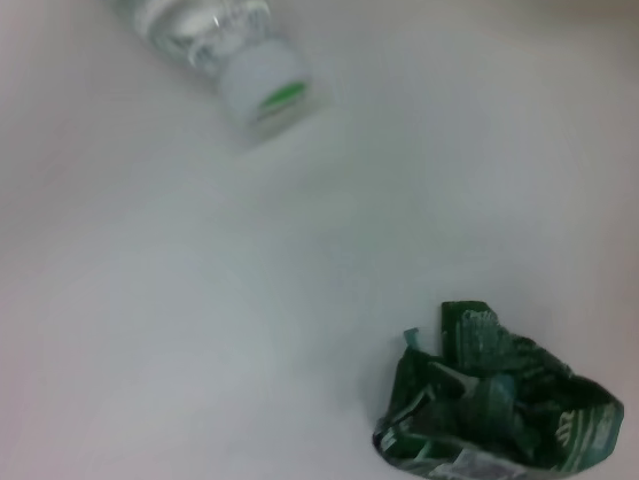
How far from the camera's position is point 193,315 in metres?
0.262

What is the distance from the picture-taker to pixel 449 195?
27.0 cm

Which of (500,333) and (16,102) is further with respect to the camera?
(16,102)

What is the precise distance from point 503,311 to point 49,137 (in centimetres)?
18.8

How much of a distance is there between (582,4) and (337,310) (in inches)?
6.37

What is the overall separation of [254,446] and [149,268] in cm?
7.7

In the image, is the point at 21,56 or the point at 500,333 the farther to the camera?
the point at 21,56

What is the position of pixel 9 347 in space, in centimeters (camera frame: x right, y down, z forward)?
(-11.3, 3.9, 26.0)

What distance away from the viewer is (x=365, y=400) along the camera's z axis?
0.837 ft

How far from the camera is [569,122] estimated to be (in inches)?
10.85

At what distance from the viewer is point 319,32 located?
284 mm

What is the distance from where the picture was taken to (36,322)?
0.262 meters

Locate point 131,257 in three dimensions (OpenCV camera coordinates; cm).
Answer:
(-7.1, 0.7, 26.6)

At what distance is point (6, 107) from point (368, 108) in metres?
0.143

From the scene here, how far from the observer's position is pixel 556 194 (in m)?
0.270

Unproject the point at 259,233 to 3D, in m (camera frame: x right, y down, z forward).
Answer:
(-0.023, -0.002, 0.268)

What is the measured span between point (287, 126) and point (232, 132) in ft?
0.072

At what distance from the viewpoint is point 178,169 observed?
273 millimetres

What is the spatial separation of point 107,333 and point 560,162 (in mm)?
185

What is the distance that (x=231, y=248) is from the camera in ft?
0.875
